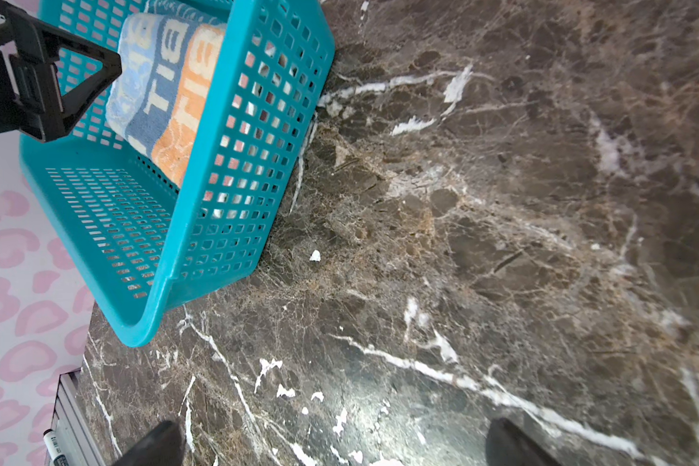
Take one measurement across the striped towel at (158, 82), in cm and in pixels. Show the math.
Real span ≈ 15.0 cm
Opposite edges: (139, 151), (181, 3)
Span in pixels = √((181 − 139)² + (151 − 3)²) = 154 px
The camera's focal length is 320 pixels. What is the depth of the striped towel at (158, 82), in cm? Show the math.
Distance from the camera = focal length × real span / span in pixels = 320 × 15.0 / 154 = 31.2 cm
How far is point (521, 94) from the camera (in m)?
0.172
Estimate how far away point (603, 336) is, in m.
0.151
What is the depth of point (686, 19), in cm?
13.8
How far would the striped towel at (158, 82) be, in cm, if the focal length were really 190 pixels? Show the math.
Distance from the camera = focal length × real span / span in pixels = 190 × 15.0 / 154 = 18.5 cm
